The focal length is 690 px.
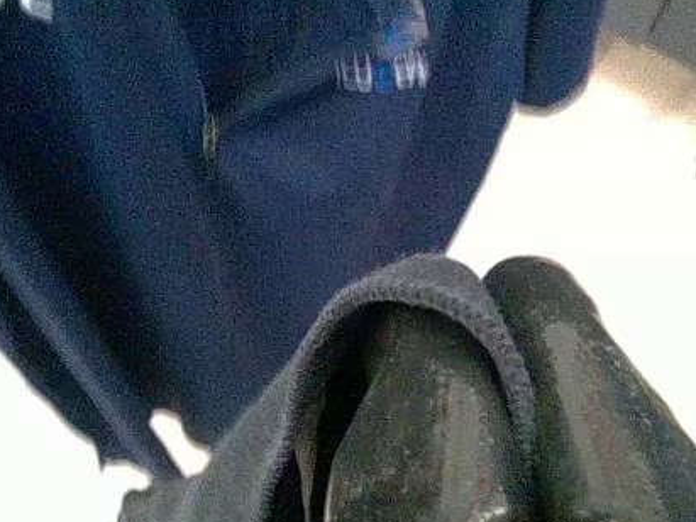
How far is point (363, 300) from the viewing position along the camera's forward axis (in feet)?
0.23

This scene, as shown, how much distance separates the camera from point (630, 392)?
2.46 inches

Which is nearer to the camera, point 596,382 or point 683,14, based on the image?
point 596,382

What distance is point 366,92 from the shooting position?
31.6cm

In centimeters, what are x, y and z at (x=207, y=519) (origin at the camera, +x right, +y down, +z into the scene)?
(-1.4, 2.5, 6.6)

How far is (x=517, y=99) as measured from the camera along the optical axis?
1.260 ft

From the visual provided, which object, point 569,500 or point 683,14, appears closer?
point 569,500

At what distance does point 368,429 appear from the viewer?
0.06 meters

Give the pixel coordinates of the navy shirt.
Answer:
(85, 165)

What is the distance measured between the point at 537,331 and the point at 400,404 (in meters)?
0.02

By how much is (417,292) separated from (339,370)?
0.01 m

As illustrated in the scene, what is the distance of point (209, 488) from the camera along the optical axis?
6.9 centimetres

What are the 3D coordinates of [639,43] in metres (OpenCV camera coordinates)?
(0.372, -0.277, 0.883)

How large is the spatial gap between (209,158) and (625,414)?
263 mm

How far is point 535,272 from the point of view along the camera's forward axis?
8.4 cm

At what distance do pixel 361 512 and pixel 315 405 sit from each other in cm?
1.6

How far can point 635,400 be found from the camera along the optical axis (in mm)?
62
